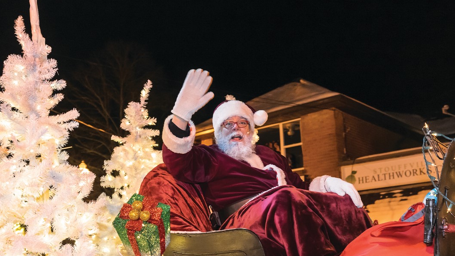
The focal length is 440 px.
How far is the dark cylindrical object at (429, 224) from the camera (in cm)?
204.1
